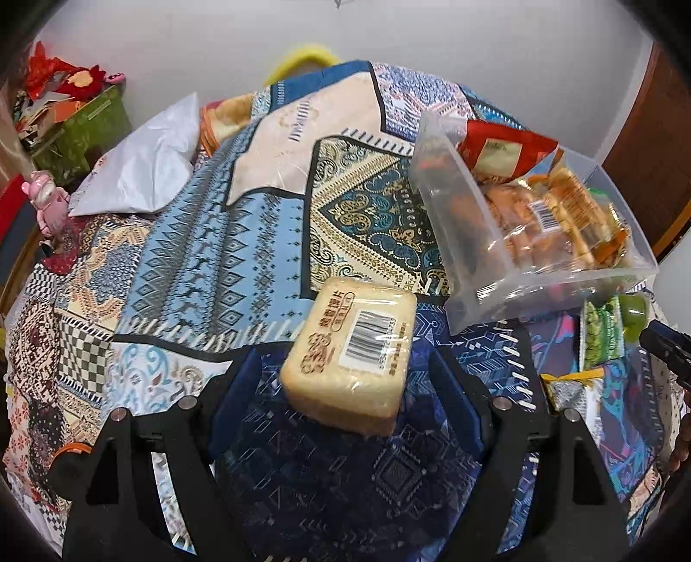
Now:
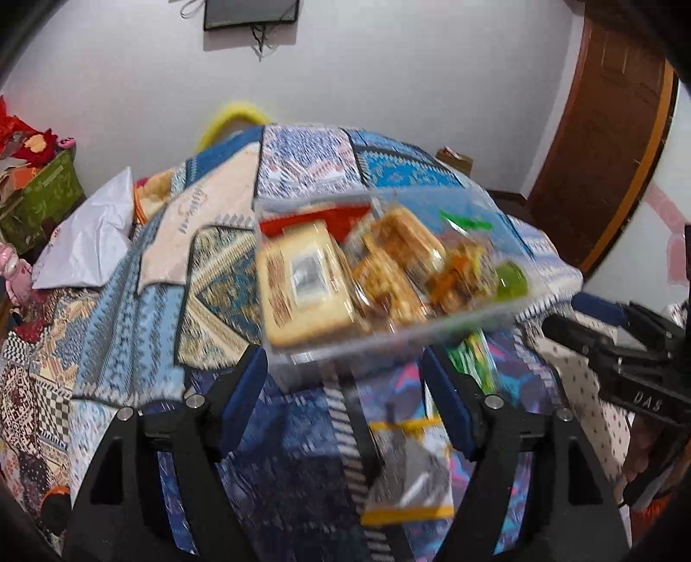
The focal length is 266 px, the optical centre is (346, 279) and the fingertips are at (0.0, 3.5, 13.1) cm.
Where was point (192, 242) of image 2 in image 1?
[314, 149]
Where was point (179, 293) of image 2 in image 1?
[298, 205]
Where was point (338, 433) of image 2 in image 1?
[517, 382]
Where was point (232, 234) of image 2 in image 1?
[361, 150]
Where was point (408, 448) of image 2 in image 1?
[587, 398]
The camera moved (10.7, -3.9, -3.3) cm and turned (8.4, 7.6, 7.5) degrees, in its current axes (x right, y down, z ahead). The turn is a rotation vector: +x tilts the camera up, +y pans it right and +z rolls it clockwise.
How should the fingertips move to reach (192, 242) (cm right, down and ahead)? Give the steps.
In image 1: (314, 149)
Lens distortion: too large to triangulate
Estimated depth ≈ 27.9 cm
Right of the camera ≈ -18.4 cm
Down from the camera ≈ -4.4 cm
From the fingertips = (right, down, depth) − fingertips = (-18.4, -4.4, 27.9) − (0.0, 3.5, 13.1) = (-18.4, -7.9, 14.8) cm
Between the fingers? no
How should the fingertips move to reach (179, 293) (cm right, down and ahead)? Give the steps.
In image 1: (298, 205)
Lens distortion: too large to triangulate
Estimated depth ≈ 25.1 cm
Right of the camera ≈ -18.4 cm
Down from the camera ≈ 1.6 cm
From the fingertips = (right, down, depth) − fingertips = (-18.4, 1.6, 25.1) − (0.0, 3.5, 13.1) = (-18.4, -1.9, 12.0) cm
Between the fingers? no
